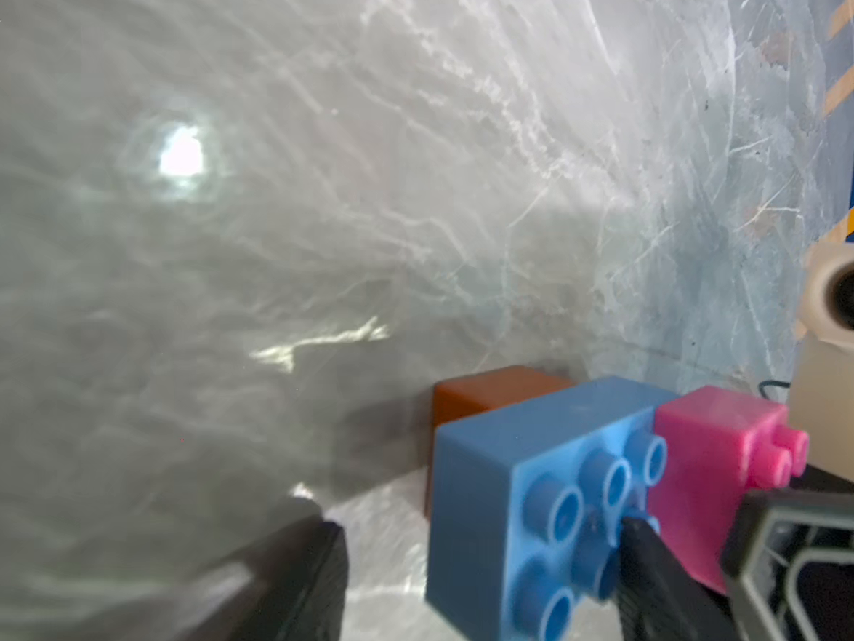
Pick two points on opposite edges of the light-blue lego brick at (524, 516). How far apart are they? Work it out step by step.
Real size ≈ 3.5 cm
Opposite edges: (432, 501), (618, 533)
Size in the image = √((618 − 432)² + (533 − 501)²) = 189 px
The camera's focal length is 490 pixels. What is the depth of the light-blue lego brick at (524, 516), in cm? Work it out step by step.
Depth = focal length × real size ÷ size in the image = 490 × 3.5 ÷ 189 = 9.1 cm
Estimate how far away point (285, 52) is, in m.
0.081
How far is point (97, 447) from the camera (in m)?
0.068
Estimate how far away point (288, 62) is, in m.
0.082
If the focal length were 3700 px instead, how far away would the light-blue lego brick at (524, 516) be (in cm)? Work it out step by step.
Depth = focal length × real size ÷ size in the image = 3700 × 3.5 ÷ 189 = 68.5 cm
